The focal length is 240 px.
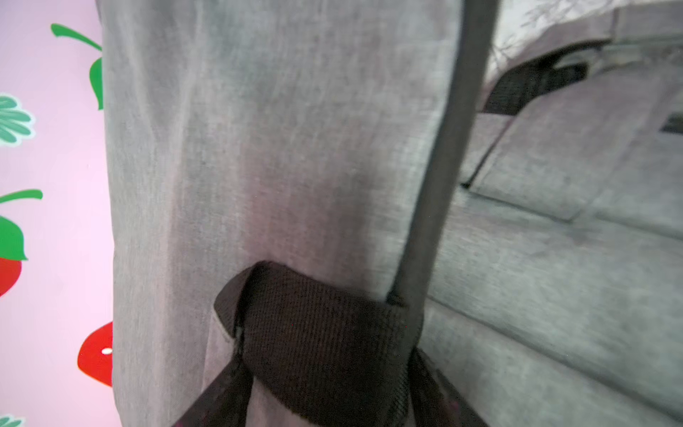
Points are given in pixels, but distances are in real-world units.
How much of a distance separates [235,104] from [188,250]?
0.07 metres

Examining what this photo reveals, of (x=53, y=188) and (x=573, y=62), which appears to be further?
(x=53, y=188)

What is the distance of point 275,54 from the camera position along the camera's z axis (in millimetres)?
76

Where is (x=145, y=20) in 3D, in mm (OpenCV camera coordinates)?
(-71, -69, 89)

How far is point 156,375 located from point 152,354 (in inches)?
0.57

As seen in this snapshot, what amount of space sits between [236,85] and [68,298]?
0.44 metres

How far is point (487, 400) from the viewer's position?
0.09 metres

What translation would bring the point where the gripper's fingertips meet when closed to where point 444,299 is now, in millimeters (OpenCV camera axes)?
(45, -18, 4)

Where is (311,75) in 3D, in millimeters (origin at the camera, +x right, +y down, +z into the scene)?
(-7, -39, 71)

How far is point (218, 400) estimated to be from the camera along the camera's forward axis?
67 millimetres

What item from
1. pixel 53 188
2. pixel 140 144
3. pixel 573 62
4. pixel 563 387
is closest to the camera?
pixel 563 387

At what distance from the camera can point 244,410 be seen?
0.277 ft

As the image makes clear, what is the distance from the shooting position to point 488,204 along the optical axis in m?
0.10

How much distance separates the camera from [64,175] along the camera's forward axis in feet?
1.02

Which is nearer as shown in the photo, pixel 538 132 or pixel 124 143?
pixel 538 132

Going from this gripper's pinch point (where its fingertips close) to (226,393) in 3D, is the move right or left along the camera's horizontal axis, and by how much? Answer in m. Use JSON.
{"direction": "left", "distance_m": 0.032}

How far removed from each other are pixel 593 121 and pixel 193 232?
6.51 inches

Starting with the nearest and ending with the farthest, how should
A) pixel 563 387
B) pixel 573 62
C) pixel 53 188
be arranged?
pixel 563 387 → pixel 573 62 → pixel 53 188

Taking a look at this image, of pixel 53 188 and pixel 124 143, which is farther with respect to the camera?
pixel 53 188

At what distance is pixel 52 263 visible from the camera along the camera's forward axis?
1.022ft

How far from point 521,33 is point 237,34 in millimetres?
126

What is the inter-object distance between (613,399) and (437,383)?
0.05 meters

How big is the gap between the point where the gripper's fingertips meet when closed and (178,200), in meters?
0.10

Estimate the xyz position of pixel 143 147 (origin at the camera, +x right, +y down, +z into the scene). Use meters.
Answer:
(-0.121, -0.041, 0.150)

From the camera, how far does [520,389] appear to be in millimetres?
80

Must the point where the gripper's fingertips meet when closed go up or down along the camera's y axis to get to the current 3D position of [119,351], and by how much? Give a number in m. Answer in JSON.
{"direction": "down", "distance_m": 0.056}

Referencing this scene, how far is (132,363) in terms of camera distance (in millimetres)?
187
